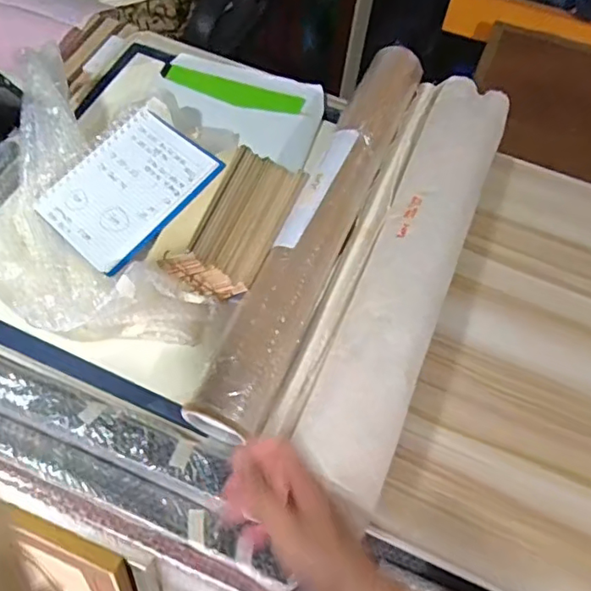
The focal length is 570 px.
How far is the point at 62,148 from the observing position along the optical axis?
0.802m

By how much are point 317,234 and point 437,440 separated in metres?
0.288

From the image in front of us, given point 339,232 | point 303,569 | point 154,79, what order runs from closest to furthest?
point 303,569
point 339,232
point 154,79

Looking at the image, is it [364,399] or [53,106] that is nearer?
[364,399]

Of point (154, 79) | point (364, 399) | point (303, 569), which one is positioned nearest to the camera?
point (303, 569)

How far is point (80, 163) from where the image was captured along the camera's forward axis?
2.614 feet

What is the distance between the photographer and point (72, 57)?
3.210 feet

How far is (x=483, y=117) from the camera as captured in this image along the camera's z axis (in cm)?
83.9

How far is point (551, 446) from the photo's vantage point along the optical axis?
67.2 centimetres

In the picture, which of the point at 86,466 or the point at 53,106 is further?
the point at 53,106

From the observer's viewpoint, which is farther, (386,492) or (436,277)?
(436,277)

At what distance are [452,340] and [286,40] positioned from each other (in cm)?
136.2

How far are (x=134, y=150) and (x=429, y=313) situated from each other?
0.464 meters

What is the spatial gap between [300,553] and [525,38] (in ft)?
4.453

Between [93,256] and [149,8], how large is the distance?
0.796 metres

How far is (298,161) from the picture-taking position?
903 millimetres

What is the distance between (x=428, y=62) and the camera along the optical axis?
4.727ft

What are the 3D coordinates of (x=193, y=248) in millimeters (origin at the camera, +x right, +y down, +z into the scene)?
(-125, -57, 695)

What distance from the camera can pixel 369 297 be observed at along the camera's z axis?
66.8 centimetres

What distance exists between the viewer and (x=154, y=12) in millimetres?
1271

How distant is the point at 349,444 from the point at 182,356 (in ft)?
0.757

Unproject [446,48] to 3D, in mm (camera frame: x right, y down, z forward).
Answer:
(374, -610, 1407)

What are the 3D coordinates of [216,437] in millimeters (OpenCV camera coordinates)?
(-90, 161, 647)
